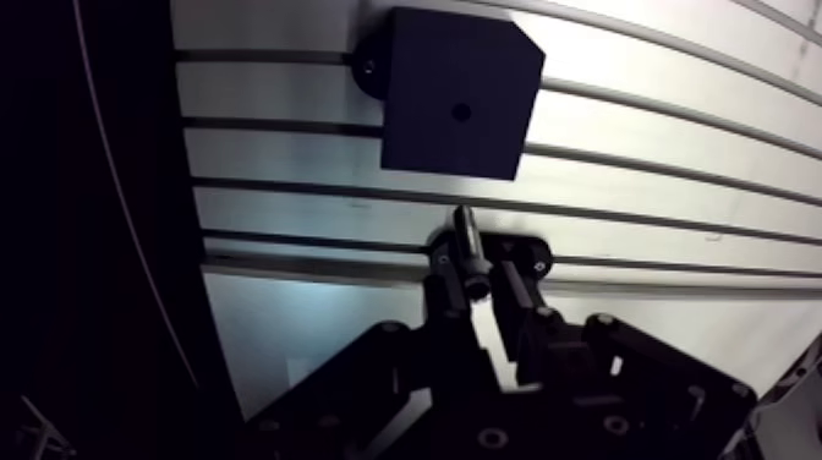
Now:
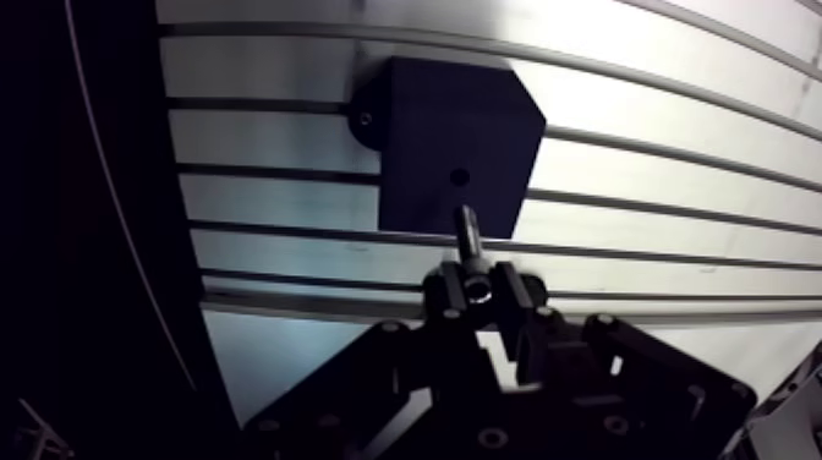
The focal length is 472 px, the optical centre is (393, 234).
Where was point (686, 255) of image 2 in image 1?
[691, 220]
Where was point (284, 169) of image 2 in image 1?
[288, 122]
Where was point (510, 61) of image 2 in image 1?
[510, 13]
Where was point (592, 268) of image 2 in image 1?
[596, 231]
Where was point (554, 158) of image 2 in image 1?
[553, 111]
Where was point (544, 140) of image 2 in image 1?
[543, 92]
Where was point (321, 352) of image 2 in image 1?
[322, 319]
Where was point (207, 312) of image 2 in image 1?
[208, 275]
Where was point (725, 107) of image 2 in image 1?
[724, 66]
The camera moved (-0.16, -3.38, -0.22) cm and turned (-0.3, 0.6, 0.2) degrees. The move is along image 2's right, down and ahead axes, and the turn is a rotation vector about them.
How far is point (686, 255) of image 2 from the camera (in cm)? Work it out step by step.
In image 1: (691, 220)
Lens distortion: too large to triangulate
Depth by eye ≈ 36.0 cm
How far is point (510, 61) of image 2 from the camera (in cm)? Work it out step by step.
In image 1: (510, 13)
Lens distortion: too large to triangulate
Depth by eye ≈ 25.8 cm
